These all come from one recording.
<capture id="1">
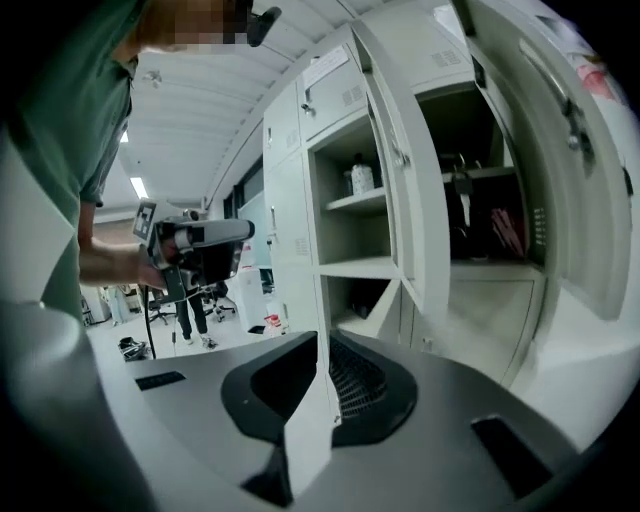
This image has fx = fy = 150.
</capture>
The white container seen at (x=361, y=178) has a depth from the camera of 43.7 centimetres.
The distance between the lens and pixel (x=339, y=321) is 53.0 centimetres.
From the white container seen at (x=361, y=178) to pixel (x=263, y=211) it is 195.4 centimetres.
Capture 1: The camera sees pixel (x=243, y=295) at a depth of 152.4 centimetres.
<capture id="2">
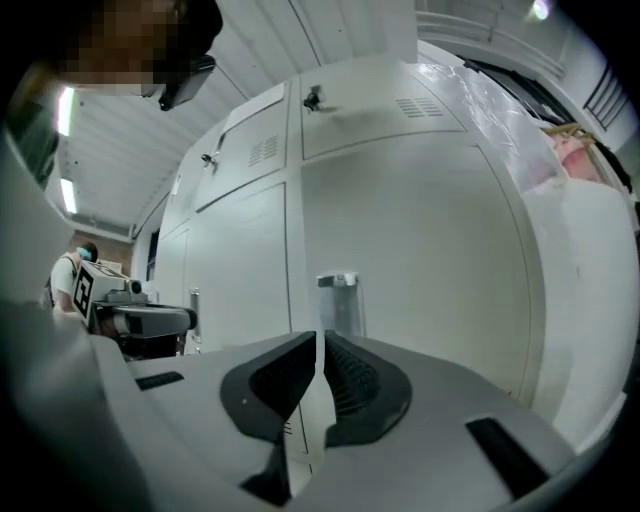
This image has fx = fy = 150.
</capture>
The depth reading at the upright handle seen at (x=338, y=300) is 15.4 centimetres.
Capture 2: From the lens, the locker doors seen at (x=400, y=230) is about 14.5 centimetres away.
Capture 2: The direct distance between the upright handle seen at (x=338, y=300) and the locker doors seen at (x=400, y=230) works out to 9.7 centimetres.
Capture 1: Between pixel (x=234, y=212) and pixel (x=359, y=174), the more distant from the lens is pixel (x=234, y=212).
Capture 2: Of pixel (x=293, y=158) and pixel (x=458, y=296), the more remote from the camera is pixel (x=293, y=158).
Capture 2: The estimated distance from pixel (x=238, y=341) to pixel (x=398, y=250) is 24.6 centimetres.
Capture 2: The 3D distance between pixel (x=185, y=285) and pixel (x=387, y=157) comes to 43.3 centimetres.
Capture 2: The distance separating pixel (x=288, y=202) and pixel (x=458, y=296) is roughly 22.6 centimetres.
